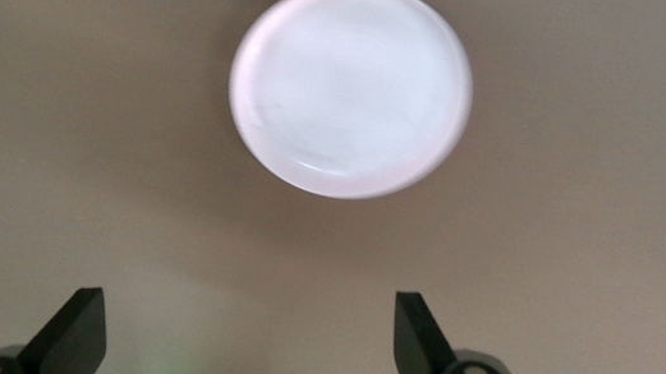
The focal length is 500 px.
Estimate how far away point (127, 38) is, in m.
0.407
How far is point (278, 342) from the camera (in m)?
0.541
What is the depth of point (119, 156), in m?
0.455
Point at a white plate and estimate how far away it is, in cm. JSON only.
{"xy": [350, 79], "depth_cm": 40.4}
